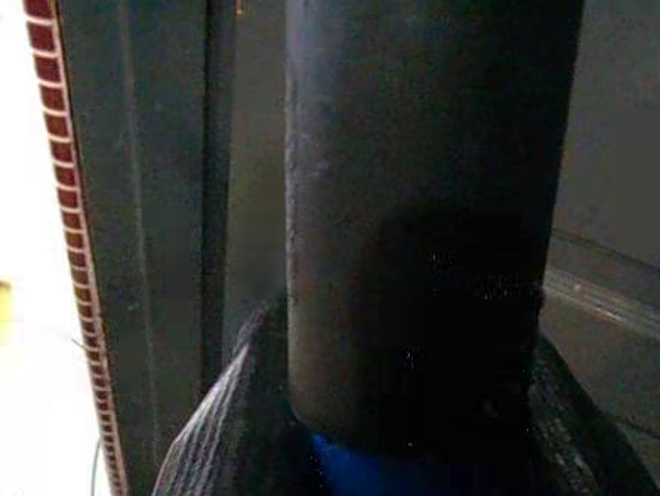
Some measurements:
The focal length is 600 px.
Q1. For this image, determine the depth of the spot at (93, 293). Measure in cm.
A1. The depth is 46.6 cm.

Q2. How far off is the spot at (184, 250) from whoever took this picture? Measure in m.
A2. Close to 0.450 m.

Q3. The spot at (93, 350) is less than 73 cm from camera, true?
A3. Yes

